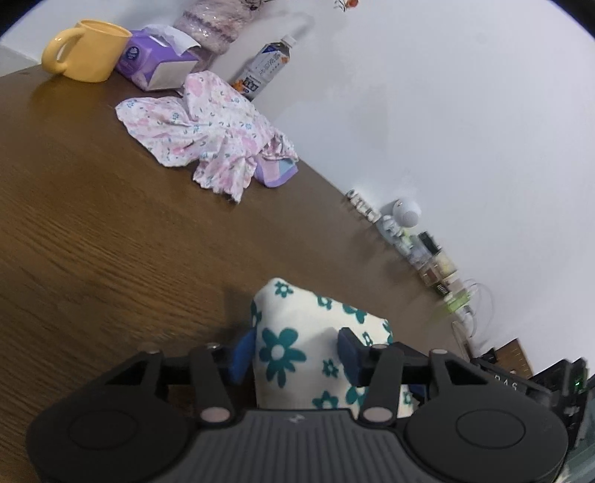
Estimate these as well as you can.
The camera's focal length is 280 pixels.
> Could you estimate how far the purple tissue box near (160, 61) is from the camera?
28.3 cm.
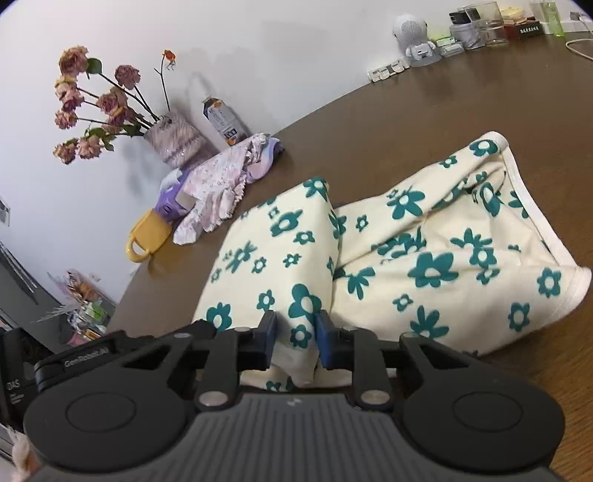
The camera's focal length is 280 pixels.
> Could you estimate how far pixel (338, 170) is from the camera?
34.7 cm.
